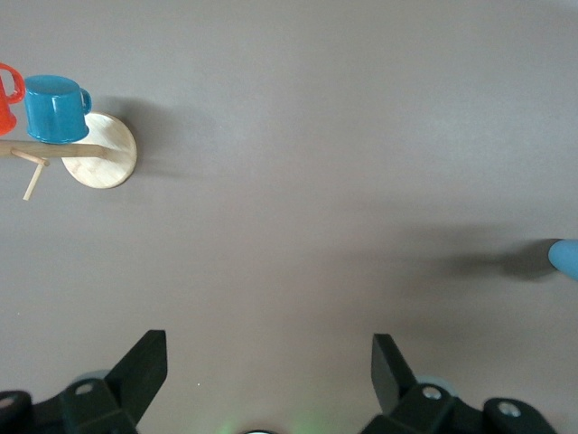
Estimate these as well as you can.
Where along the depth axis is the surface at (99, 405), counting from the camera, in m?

0.104 m

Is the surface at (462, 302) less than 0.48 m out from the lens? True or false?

False

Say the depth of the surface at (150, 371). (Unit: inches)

5.4 in

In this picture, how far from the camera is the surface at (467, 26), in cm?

57.1 cm

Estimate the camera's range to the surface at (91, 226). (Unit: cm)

63.9 cm

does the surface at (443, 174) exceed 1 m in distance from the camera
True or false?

False

